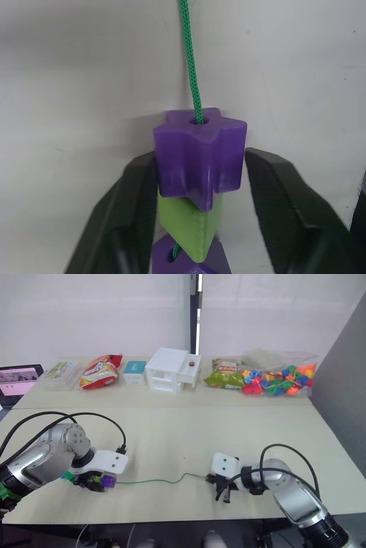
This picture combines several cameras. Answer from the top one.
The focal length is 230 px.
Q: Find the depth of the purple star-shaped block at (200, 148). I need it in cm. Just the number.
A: 7.6
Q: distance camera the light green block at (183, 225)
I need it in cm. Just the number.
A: 10.1
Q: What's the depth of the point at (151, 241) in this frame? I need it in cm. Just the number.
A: 8.3
